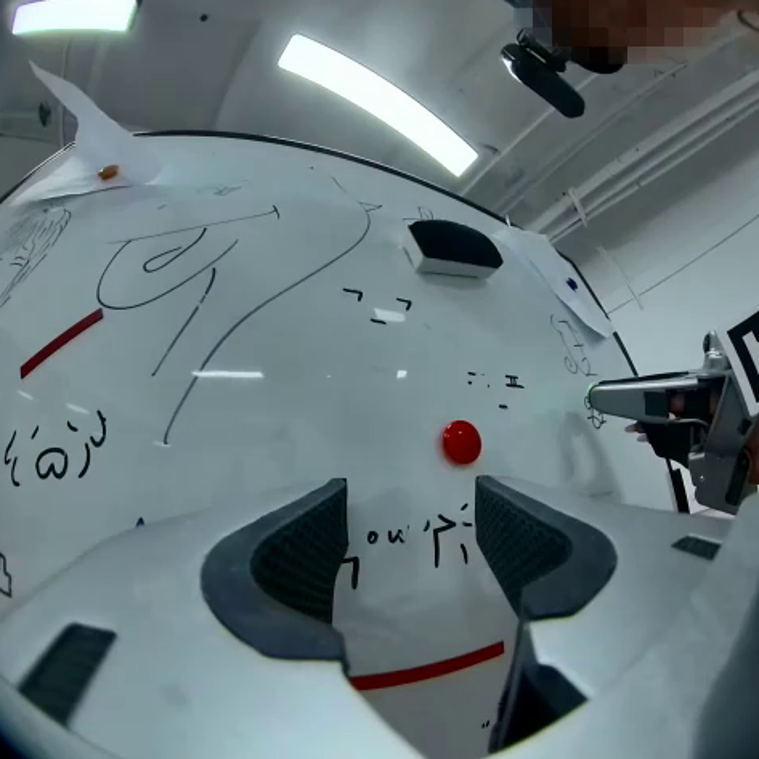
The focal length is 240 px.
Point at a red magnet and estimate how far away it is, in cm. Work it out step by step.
Location: (462, 443)
Opposite edges: (462, 421), (462, 464)
Size in the image = 464 - 421 = 43 px
Physical size ≈ 2.9 cm
Depth = focal length × physical size / size in the image = 240 × 2.9 / 43 = 16.2 cm
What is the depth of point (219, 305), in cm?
13.7
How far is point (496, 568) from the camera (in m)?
0.073
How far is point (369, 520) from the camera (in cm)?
11.7
